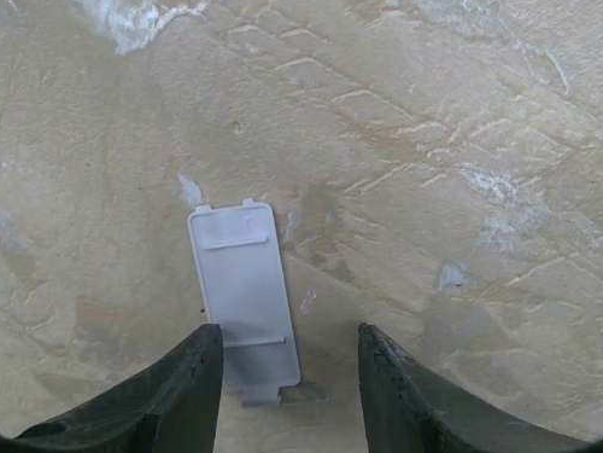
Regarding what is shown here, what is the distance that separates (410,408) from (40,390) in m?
0.133

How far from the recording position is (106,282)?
0.154 metres

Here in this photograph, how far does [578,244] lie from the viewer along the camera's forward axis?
14.0cm

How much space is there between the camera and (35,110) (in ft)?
0.469

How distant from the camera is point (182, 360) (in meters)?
0.107

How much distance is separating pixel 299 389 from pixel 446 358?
4.5 centimetres

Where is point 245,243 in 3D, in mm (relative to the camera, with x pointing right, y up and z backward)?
(-16, -5, -146)

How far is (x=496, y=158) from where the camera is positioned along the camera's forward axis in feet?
0.448

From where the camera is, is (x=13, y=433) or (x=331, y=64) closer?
(x=331, y=64)

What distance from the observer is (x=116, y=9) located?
13.5 cm

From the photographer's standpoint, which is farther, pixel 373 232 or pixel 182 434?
pixel 373 232

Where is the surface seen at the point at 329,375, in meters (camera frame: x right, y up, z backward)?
(0.008, -0.044, -0.155)

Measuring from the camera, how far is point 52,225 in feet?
0.494

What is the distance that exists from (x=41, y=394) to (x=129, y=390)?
0.312 feet

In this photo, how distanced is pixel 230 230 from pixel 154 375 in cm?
5.5

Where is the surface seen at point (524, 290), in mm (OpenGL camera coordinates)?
(61, -18, -144)

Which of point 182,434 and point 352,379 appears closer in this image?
point 182,434

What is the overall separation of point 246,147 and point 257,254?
3.0 centimetres

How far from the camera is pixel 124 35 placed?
13.7 cm

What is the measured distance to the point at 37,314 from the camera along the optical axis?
15.8 centimetres

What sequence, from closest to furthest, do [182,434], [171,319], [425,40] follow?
[182,434] → [425,40] → [171,319]

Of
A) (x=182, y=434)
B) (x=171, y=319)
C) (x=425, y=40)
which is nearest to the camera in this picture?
(x=182, y=434)

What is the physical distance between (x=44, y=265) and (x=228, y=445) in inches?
3.13
